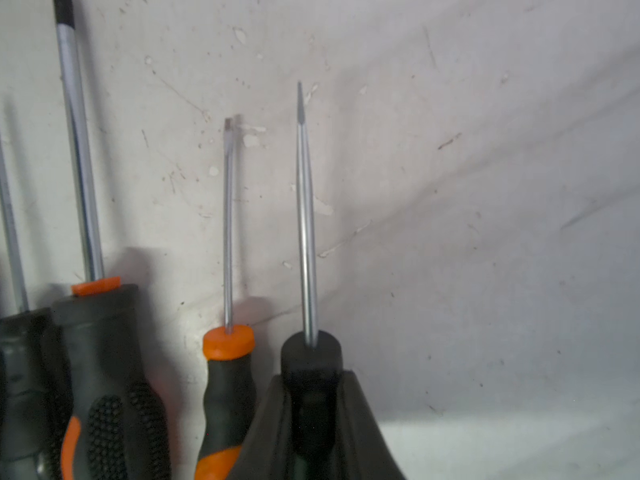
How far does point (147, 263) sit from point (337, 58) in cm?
10.5

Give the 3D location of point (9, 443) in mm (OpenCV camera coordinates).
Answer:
(-108, 66, 91)

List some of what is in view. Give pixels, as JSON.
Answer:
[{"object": "black-handled screwdriver", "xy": [305, 215]}]

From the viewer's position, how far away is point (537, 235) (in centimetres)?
10.7

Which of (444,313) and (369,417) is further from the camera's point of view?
(444,313)

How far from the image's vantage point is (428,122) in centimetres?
10.3

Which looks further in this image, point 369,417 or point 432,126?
point 432,126

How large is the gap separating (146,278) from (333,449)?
91mm

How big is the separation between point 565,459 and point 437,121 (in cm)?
13.9

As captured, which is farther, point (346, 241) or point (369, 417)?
point (346, 241)

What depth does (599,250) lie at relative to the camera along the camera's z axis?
0.108 m

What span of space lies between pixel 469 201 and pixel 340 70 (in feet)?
0.223

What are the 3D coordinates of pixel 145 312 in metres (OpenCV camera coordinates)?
(-0.072, 0.028, 0.108)

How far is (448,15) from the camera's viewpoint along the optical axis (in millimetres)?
100

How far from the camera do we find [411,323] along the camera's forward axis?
0.110 meters

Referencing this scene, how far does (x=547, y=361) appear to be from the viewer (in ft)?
0.366

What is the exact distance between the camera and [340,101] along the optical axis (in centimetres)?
10.2

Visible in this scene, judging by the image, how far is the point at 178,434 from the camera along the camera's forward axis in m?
0.113
